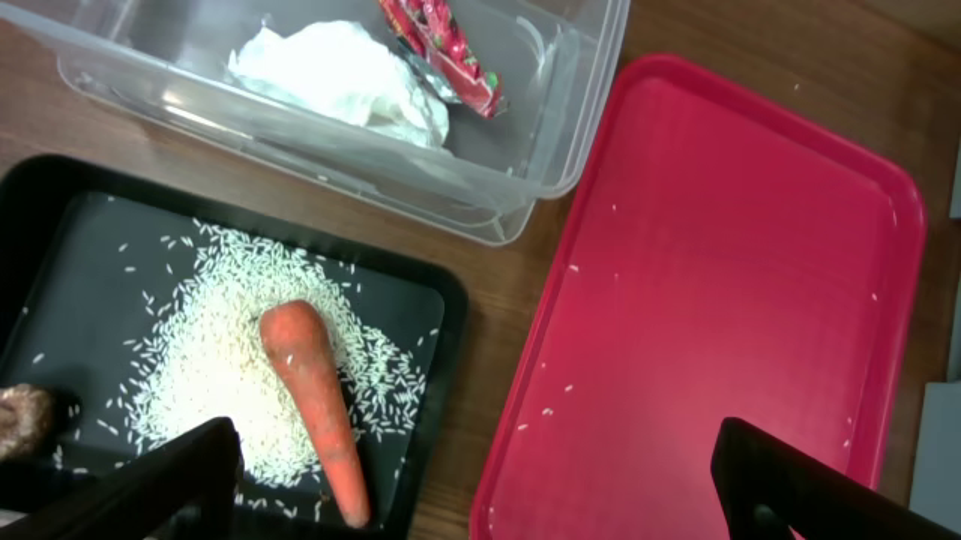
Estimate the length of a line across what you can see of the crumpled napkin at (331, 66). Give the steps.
Physical size ≈ 12.7 cm
Edge pixels: (250, 40), (441, 102)
Size in pixels = √((441 - 250)² + (102 - 40)²) = 201 px
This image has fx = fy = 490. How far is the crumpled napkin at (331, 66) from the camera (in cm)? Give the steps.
Distance from the camera = focal length × physical size / size in pixels = 490 × 12.7 / 201 = 31.0 cm
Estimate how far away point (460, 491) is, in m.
0.33
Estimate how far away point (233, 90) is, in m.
0.23
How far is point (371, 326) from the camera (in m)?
0.33
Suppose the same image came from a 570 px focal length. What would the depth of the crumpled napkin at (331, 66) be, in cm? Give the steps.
Distance from the camera = focal length × physical size / size in pixels = 570 × 12.7 / 201 = 36.0 cm
